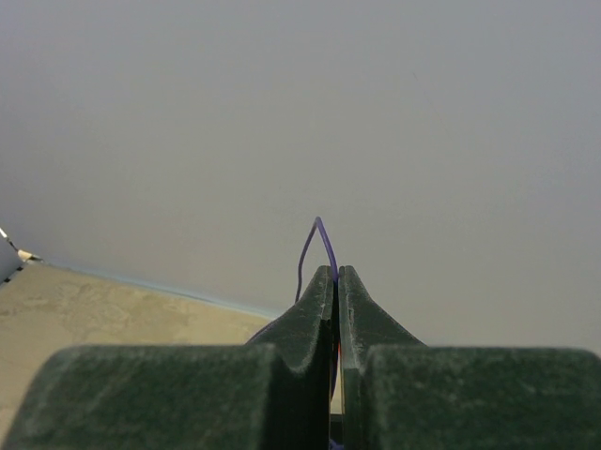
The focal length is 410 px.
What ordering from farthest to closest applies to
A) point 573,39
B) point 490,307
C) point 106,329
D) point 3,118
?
point 106,329 → point 3,118 → point 490,307 → point 573,39

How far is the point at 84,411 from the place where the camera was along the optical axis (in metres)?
0.032

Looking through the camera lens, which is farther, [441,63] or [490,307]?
[490,307]

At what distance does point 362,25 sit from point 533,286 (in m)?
0.353

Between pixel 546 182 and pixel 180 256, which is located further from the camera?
pixel 180 256

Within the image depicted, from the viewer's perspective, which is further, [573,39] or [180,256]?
[180,256]

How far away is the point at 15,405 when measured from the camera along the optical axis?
0.621 meters

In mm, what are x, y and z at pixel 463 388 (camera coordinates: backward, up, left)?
(-31, -13, -13)

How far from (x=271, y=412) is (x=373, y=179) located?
1.361 ft

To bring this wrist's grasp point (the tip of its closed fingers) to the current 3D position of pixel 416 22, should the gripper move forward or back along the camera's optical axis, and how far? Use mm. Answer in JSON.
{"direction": "forward", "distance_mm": 169}

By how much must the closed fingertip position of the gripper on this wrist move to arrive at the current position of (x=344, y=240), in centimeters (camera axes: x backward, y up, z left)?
(-36.7, -0.2, -4.3)

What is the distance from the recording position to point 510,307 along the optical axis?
49.9 centimetres

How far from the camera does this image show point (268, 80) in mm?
401

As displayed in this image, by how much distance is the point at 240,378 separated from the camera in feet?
0.108

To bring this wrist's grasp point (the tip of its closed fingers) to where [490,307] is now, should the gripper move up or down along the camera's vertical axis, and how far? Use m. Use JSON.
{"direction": "down", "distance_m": 0.091}

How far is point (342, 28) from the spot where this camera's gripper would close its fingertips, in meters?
0.267

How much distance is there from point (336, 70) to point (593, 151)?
9.39 inches

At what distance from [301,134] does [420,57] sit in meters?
0.144

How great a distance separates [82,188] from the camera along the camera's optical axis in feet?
2.079

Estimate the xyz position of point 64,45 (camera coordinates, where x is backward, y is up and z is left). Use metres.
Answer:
(-0.459, 0.191, 0.249)

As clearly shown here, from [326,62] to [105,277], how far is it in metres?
0.624

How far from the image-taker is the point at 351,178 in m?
0.446

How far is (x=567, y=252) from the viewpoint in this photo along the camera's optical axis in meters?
0.413

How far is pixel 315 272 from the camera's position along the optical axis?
58.0cm

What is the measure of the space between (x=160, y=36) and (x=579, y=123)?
1.289 ft

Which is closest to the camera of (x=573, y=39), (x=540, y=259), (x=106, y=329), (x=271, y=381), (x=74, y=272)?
(x=271, y=381)

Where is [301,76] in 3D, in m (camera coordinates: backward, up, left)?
(-0.385, 0.139, -0.002)
